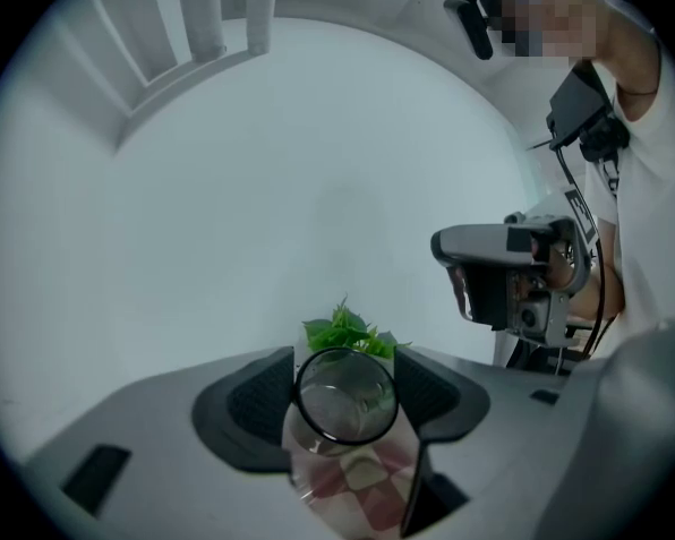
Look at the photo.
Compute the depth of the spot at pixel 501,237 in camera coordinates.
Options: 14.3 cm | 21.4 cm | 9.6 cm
9.6 cm
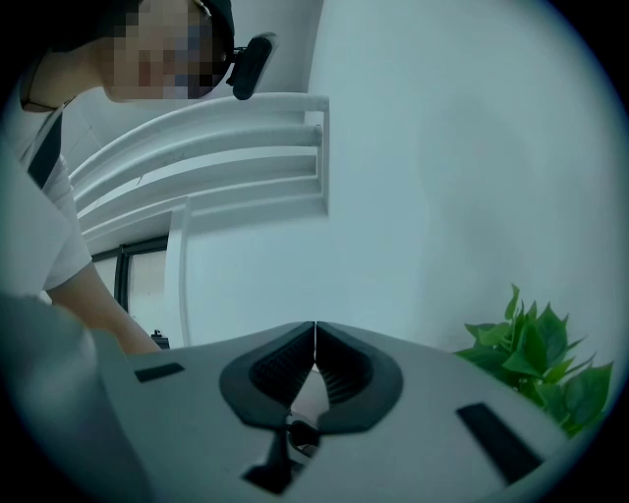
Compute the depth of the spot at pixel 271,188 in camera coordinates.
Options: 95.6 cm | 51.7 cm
95.6 cm
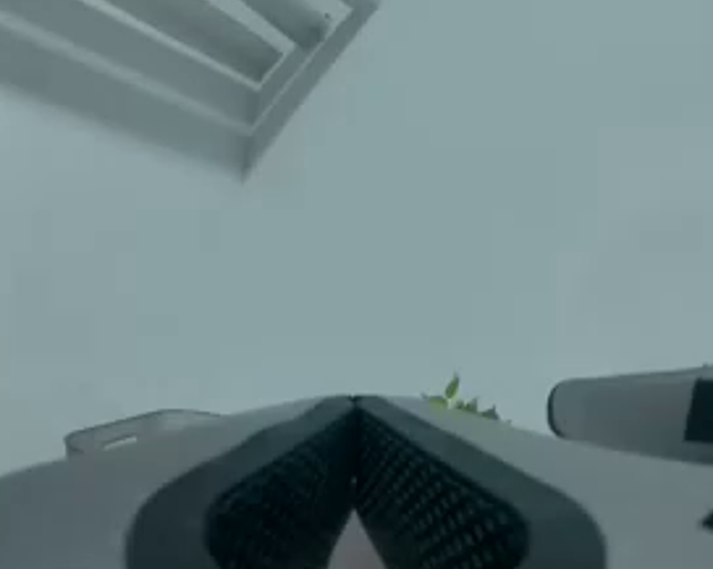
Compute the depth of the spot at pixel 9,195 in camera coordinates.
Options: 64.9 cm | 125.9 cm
64.9 cm
